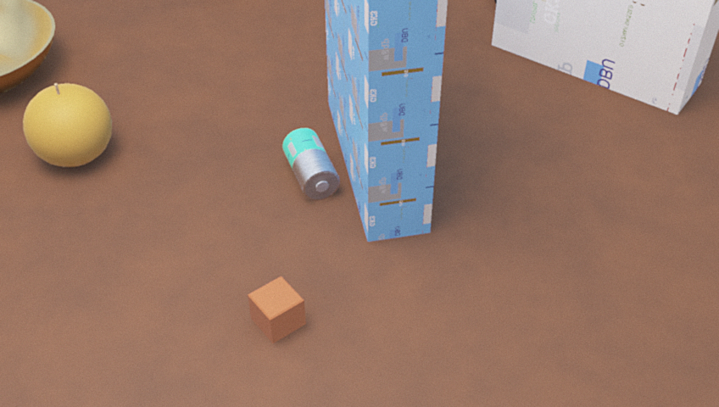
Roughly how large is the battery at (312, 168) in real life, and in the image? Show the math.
Real span ≈ 6.8 cm
Opposite edges: (294, 130), (327, 197)
Apparent span = √((327 - 294)² + (197 - 130)²) = 75 px
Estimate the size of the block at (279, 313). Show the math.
Real span ≈ 3.9 cm
Opposite edges: (263, 286), (291, 332)
Apparent span = √((291 - 263)² + (332 - 286)²) = 54 px
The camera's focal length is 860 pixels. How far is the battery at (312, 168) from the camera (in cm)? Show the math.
Depth = focal length × real span / apparent span = 860 × 6.8 / 75 = 78.0 cm
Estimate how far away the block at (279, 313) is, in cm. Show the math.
Depth = focal length × real span / apparent span = 860 × 3.9 / 54 = 62.1 cm
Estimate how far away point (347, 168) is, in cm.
77.1
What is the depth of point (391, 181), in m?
0.666
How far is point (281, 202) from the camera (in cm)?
74.2
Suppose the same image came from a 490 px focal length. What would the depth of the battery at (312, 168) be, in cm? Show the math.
Depth = focal length × real span / apparent span = 490 × 6.8 / 75 = 44.4 cm
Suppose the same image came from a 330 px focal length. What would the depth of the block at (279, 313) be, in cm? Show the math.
Depth = focal length × real span / apparent span = 330 × 3.9 / 54 = 23.8 cm
